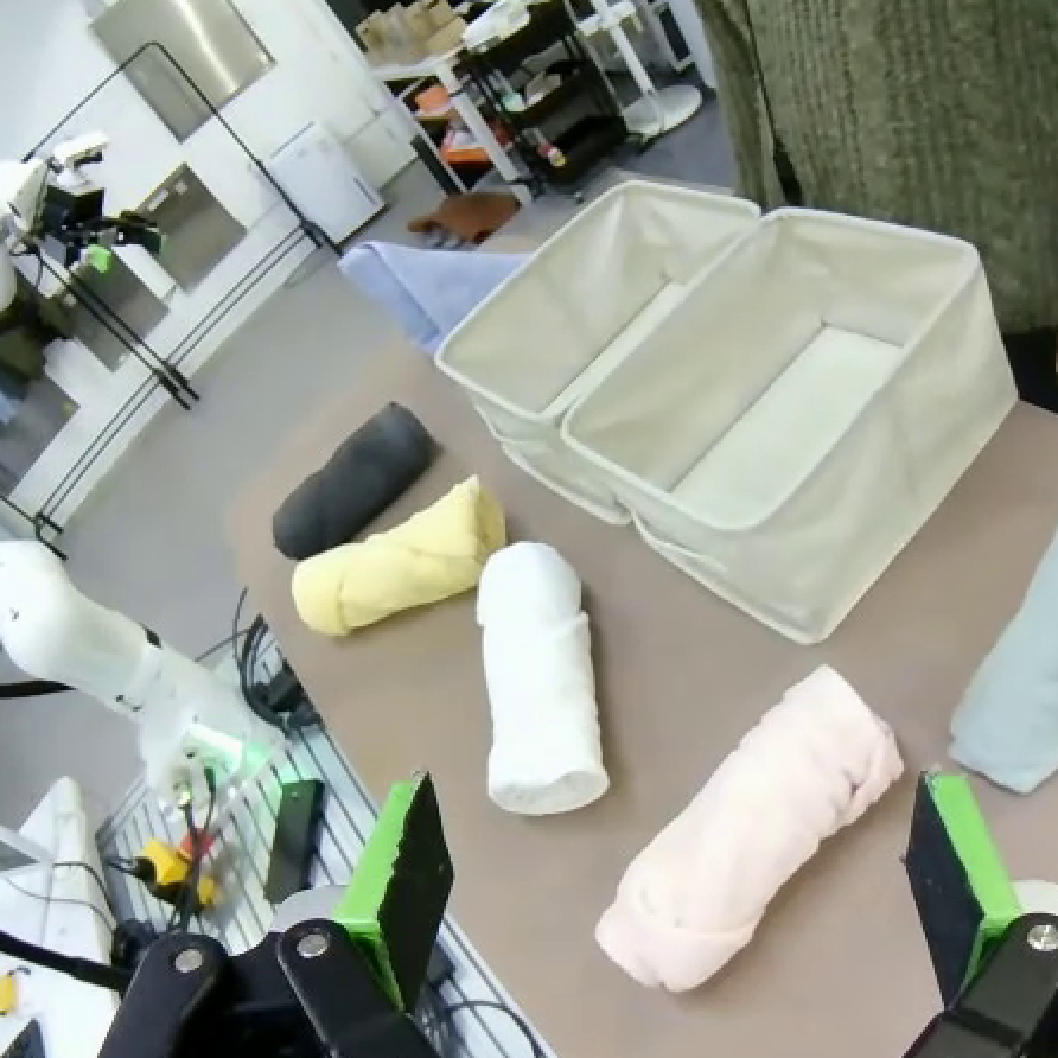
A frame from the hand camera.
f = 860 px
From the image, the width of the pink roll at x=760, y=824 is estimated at 73 millimetres.
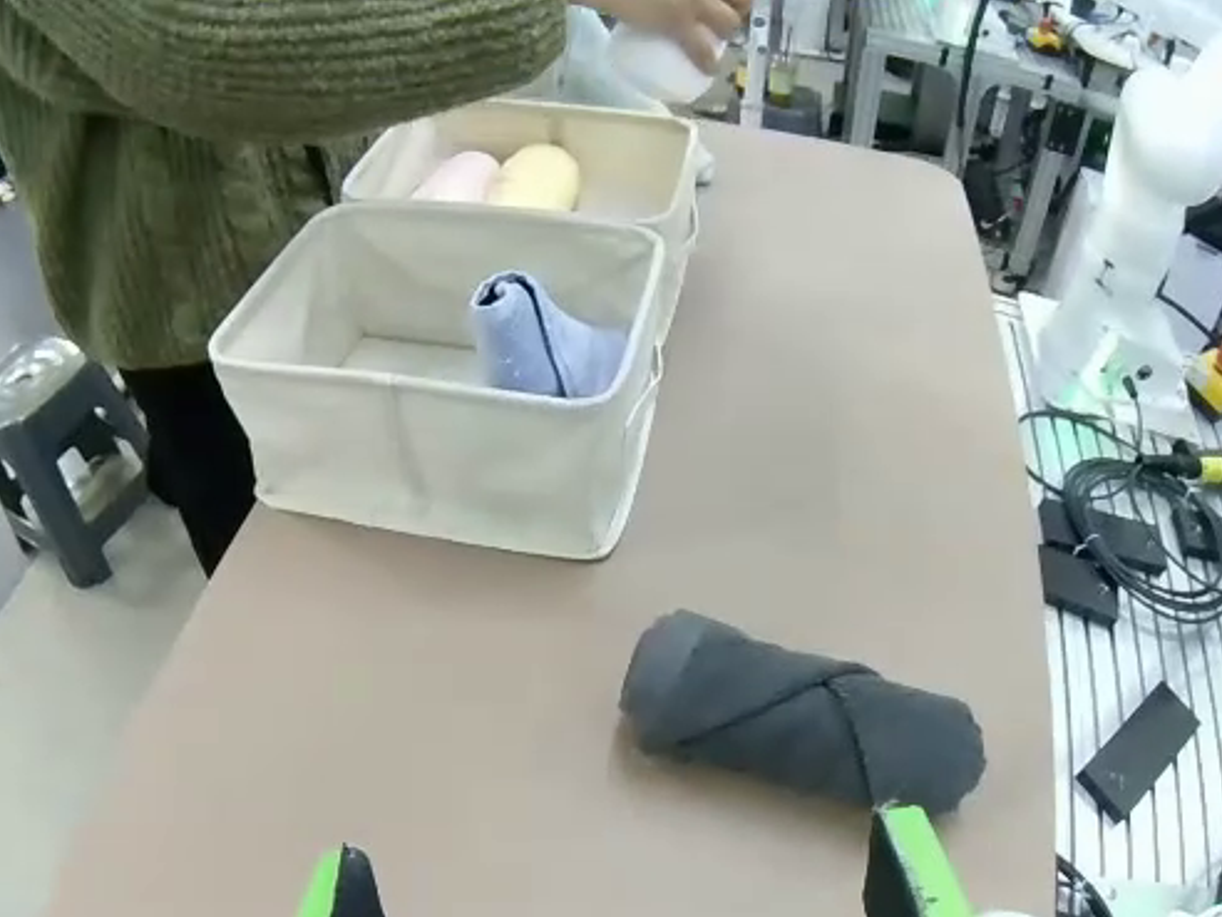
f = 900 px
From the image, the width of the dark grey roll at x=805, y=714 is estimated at 76 millimetres.
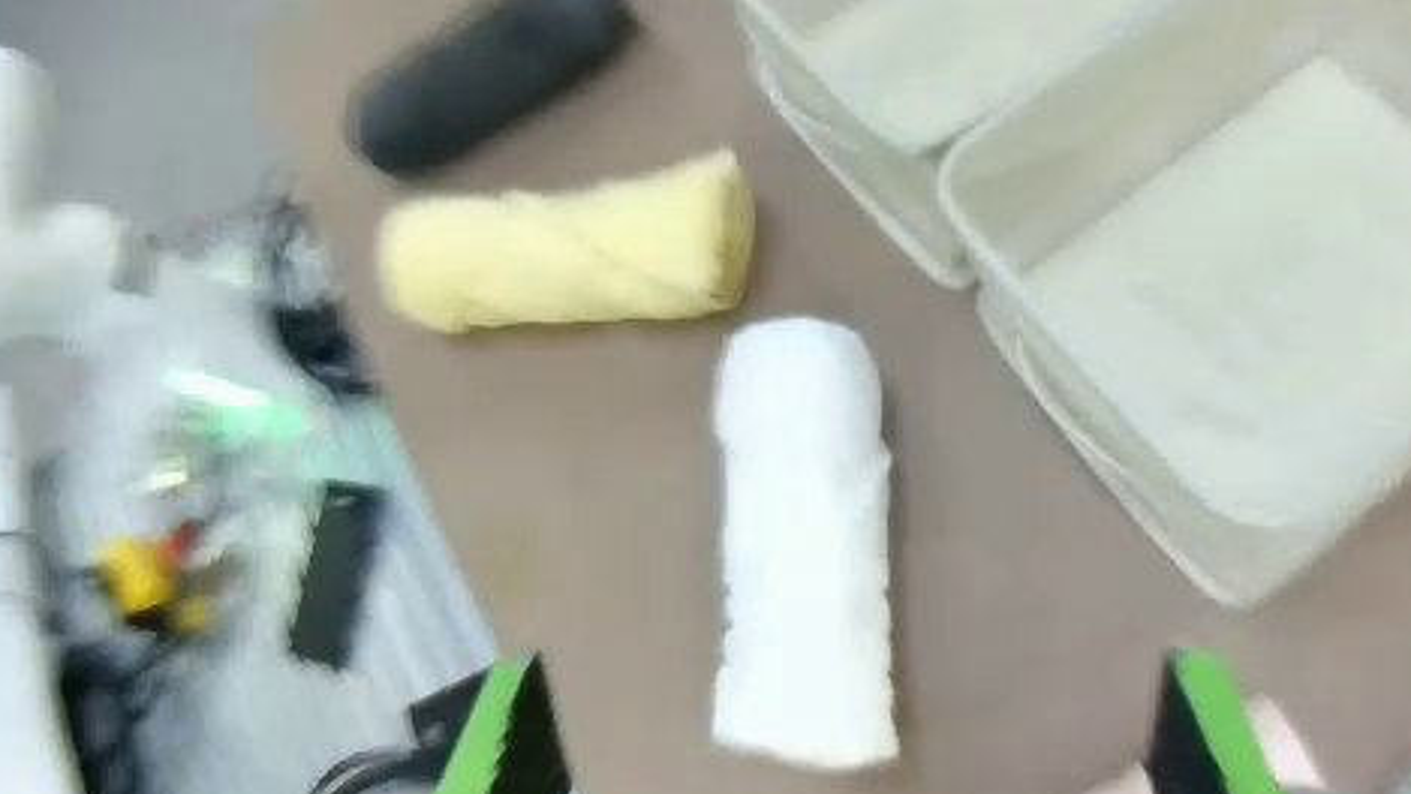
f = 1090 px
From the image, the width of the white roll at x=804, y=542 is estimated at 79 millimetres.
